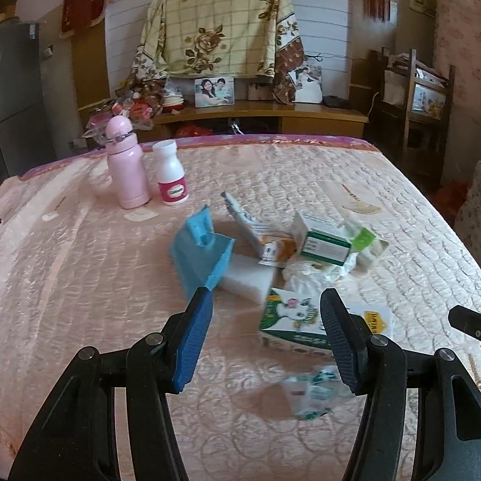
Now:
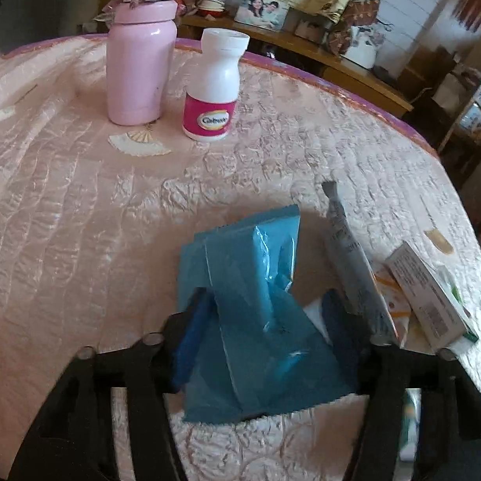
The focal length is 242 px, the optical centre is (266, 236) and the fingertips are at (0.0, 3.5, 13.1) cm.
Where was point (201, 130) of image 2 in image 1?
[171, 198]
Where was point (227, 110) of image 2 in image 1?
[181, 183]
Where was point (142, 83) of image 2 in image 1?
[134, 183]
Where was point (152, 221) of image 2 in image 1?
[151, 245]
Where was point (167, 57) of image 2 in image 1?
[141, 165]
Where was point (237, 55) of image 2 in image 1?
[172, 153]
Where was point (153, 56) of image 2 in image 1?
[134, 167]
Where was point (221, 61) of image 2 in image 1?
[166, 159]
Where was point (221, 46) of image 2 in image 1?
[162, 152]
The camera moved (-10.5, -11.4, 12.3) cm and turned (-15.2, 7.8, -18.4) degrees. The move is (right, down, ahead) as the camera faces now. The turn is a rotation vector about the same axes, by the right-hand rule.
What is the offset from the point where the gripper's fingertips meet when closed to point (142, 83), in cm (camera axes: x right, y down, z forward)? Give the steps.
Same point in image 1: (134, 183)
Lens distortion: too large to triangulate
Depth by eye ≈ 16.6 cm
Right of the camera ≈ -11.2 cm
Down from the camera ≈ -13.8 cm
Offset = (right, down, depth) - fingertips = (-11.2, -13.8, 16.6) - (0.0, 3.5, 13.1) = (-11.2, -17.3, 3.5) cm
If I closed now, would that point be between the fingertips? no
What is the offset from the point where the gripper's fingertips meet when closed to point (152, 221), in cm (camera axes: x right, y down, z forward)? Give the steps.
Same point in image 1: (151, 245)
Lens distortion: small
Corrected for the turn = (151, 245) rotated by (15.2, -7.8, 18.4) degrees = (115, 131)
Disparity in y = 131 - 221 = -90 px
Pixels from centre = 131 - 236 = -105 px
Depth = (focal length · move down - pixels from centre · move ahead) / disparity = (242 · (-11.4) - (-105) · 12.3) / (-90) = (-2758.8 - (-1291.5)) / (-90) = -1467.3 / (-90) = 16.3 cm
Right of the camera ≈ -8.3 cm
Down from the camera ≈ -1.0 cm
Offset = (right, down, depth) - fingertips = (-8.3, -1.0, 16.3) - (0.0, 3.5, 13.1) = (-8.3, -4.5, 3.2) cm
If I closed now, would that point be between the fingertips? no
